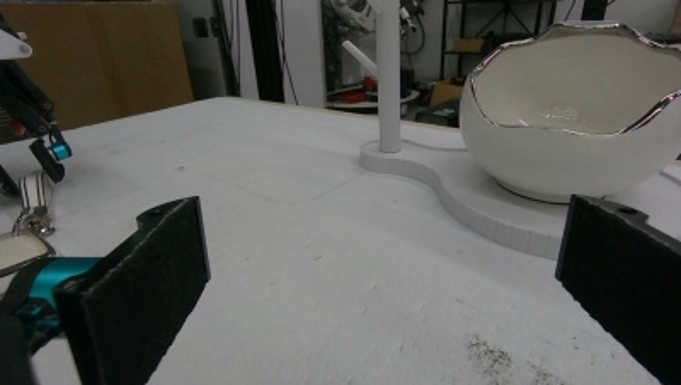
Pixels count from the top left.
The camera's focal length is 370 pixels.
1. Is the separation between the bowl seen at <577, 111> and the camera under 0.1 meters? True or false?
false
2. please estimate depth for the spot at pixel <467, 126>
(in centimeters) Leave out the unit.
25.1
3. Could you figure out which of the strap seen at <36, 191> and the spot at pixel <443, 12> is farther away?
spot at pixel <443, 12>
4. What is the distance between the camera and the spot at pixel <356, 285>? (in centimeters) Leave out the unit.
19.8
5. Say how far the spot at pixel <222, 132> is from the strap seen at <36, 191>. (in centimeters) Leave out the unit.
22.6
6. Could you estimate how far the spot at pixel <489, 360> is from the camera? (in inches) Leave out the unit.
5.9
